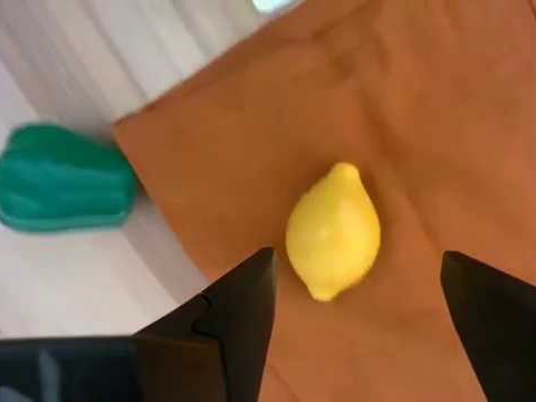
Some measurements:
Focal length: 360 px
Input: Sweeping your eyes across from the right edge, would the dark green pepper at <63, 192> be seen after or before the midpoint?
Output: after
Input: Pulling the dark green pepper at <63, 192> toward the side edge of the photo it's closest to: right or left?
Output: left
